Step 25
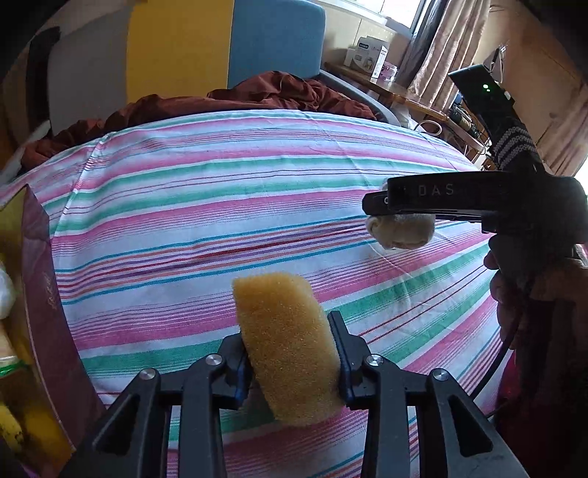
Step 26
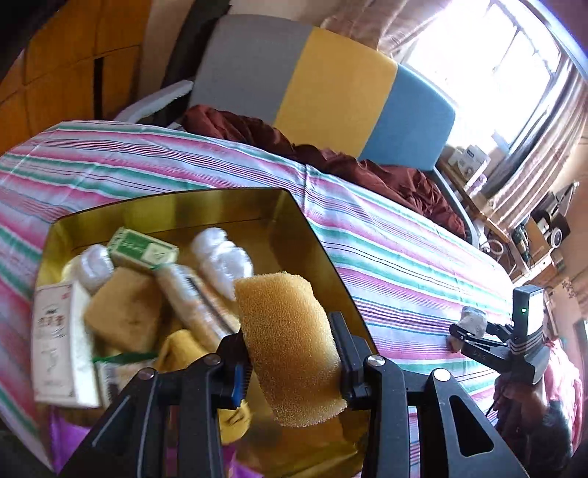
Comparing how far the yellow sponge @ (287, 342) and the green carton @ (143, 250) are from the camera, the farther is the green carton.
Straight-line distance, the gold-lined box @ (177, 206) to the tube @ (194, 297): 113 mm.
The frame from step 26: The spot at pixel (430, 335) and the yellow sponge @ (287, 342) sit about 290 mm from each other.
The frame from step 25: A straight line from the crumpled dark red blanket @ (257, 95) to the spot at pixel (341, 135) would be 236 mm long.
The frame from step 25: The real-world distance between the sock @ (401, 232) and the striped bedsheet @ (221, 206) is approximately 153 mm.
